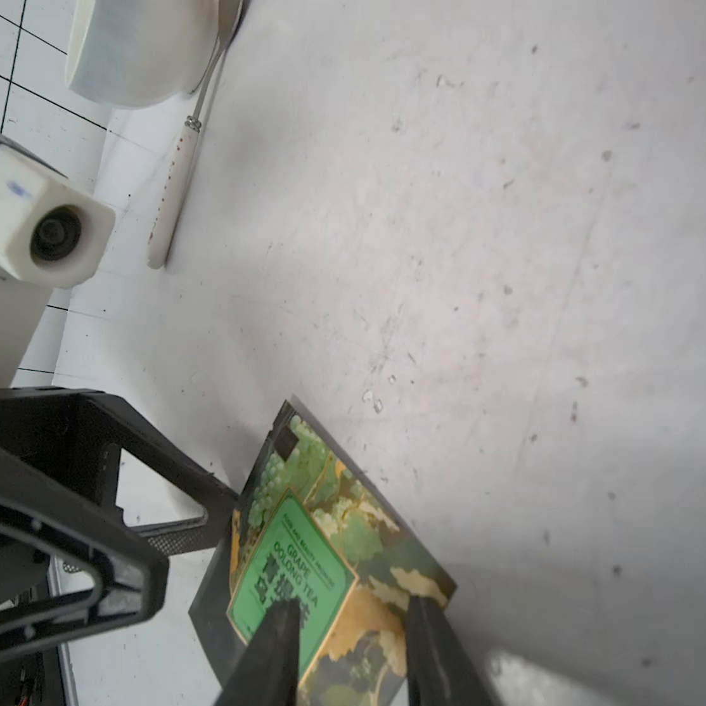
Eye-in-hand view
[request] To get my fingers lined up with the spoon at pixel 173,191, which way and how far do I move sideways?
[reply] Left: 11.0 centimetres.
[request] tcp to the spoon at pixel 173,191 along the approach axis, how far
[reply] 21.3 centimetres.
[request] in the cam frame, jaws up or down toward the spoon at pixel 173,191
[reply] Up.
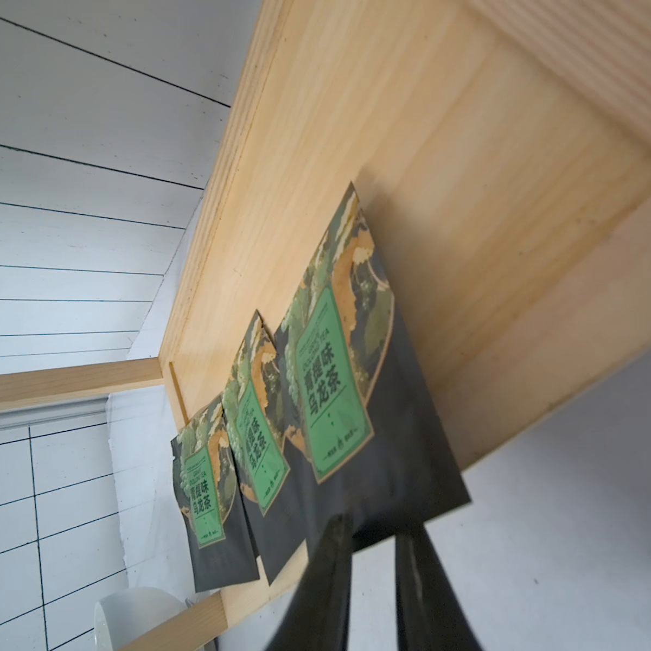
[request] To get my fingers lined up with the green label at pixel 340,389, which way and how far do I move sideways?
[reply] Left: 1.0 centimetres.
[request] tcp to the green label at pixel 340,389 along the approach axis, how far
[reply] 2.6 centimetres.
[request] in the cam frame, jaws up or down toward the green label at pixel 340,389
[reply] Up.
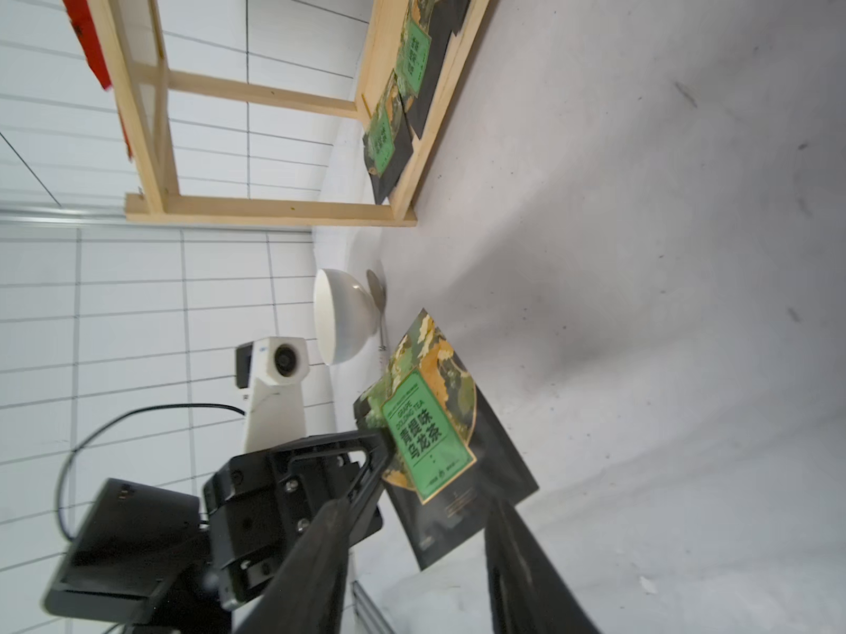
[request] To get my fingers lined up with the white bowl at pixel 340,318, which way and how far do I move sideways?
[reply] Left: 9.2 centimetres.
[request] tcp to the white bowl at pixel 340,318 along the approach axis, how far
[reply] 30.8 centimetres.
